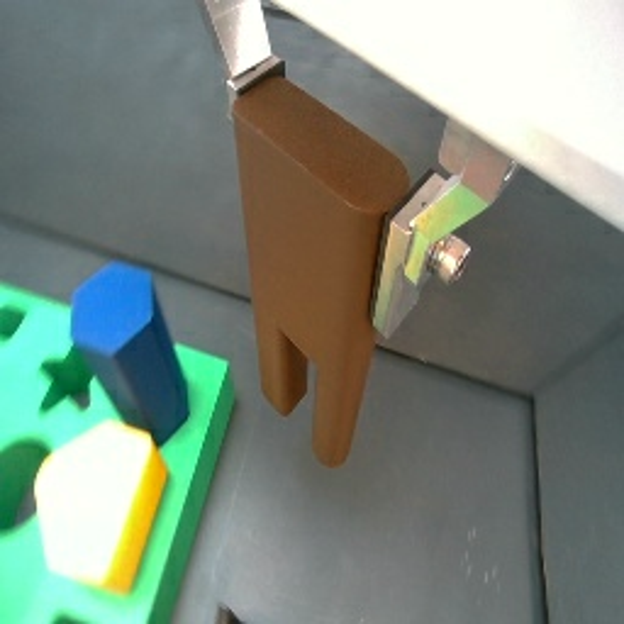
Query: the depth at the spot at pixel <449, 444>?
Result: About 13.6 inches.
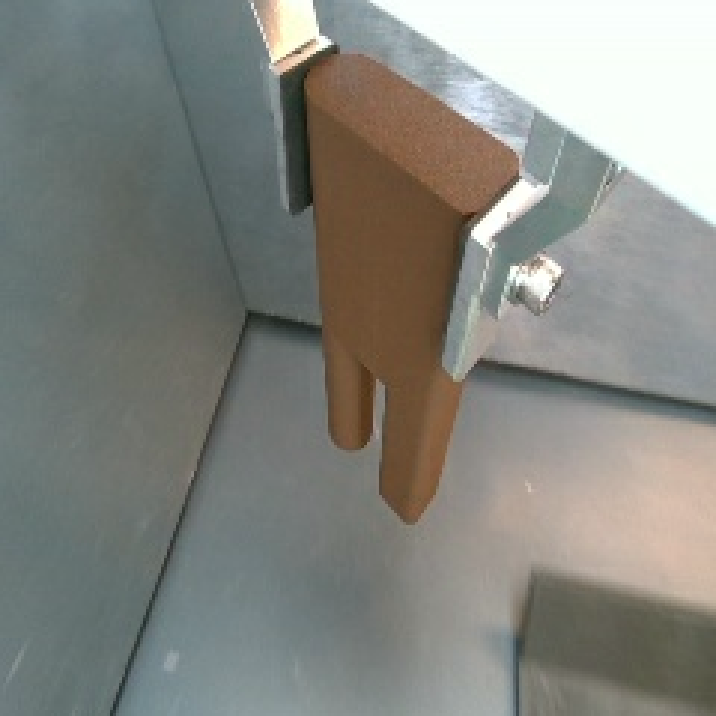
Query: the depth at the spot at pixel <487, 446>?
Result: About 12.5 inches.
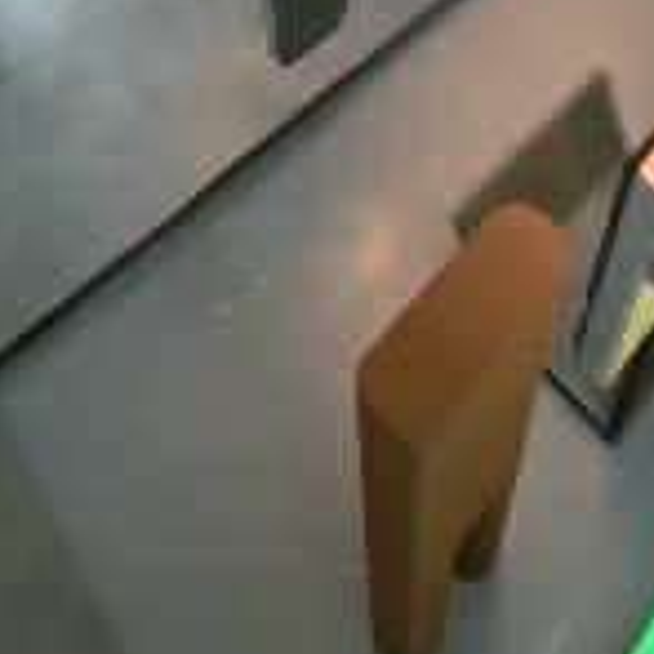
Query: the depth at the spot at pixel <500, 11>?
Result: About 17.9 inches.
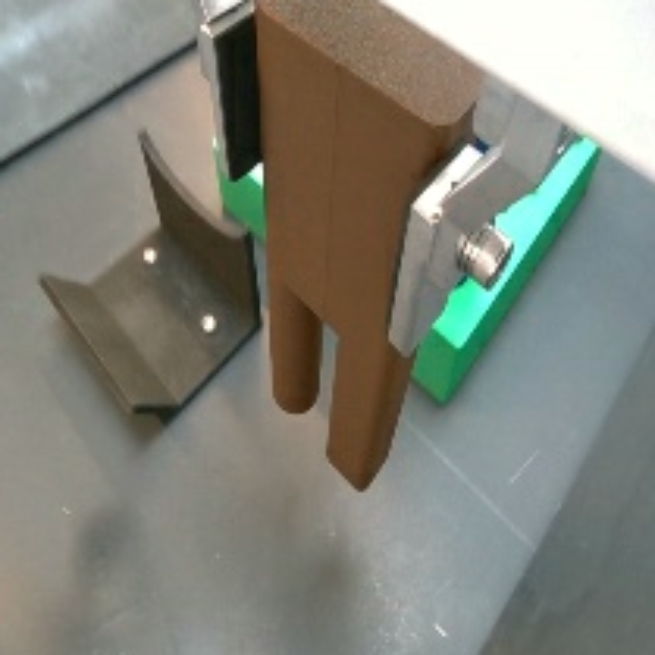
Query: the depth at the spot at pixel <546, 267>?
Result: About 15.5 inches.
